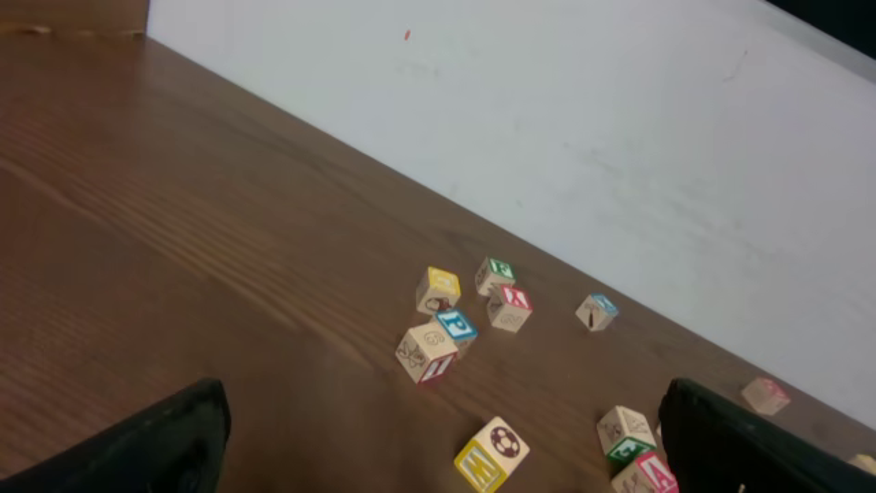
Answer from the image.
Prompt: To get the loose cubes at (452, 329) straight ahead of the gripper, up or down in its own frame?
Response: down

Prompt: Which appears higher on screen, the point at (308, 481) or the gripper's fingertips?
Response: the gripper's fingertips

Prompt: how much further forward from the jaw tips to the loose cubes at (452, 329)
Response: 21.3 cm

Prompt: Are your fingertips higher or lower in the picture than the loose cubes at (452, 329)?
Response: lower

